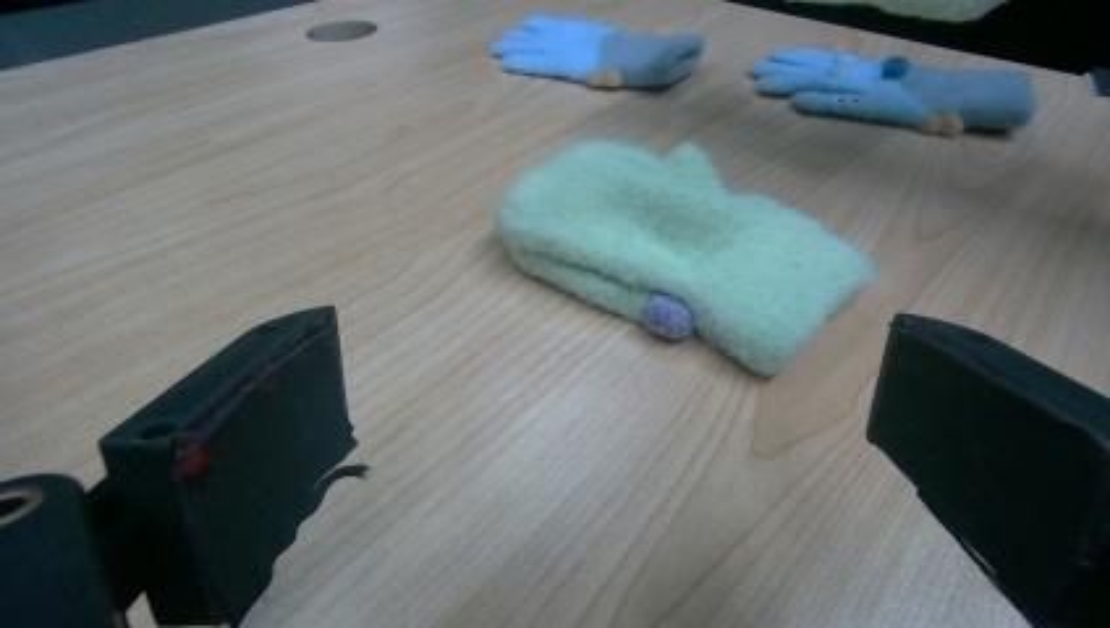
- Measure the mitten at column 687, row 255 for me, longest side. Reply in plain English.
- close to 10.6 centimetres
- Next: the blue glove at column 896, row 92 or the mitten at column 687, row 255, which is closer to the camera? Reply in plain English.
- The mitten is in front.
